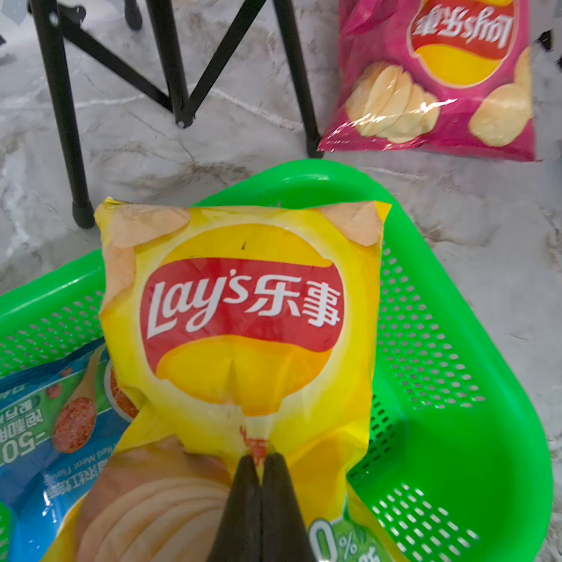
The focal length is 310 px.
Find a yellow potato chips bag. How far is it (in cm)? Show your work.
Position in the image: (240, 301)
Endpoints: (113, 361), (373, 364)
Apparent size = √((373 - 113)² + (364 - 361)²) = 260 px
Physical size ≈ 9.4 cm
Depth = focal length · physical size / apparent size = 310 · 9.4 / 260 = 11.2 cm
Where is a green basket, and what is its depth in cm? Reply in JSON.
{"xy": [453, 475], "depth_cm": 22.3}
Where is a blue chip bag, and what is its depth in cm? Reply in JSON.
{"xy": [34, 434], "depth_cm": 17.9}
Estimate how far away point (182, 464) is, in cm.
9.9
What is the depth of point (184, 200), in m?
0.314
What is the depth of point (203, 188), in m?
0.319
